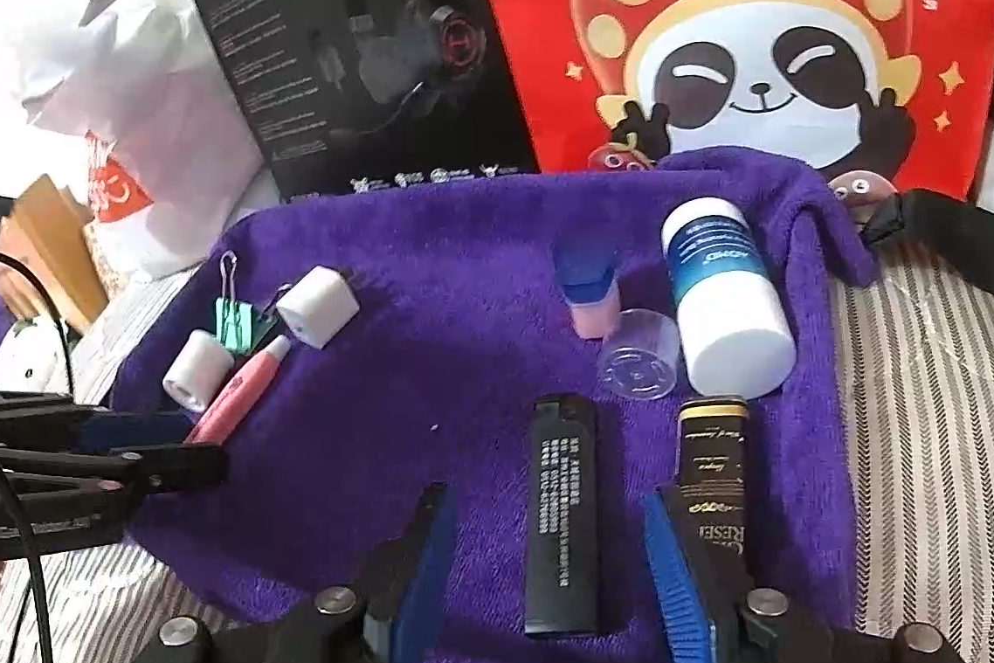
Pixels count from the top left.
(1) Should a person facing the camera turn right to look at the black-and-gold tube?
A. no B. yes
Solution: A
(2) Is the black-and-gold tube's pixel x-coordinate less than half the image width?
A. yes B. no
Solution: B
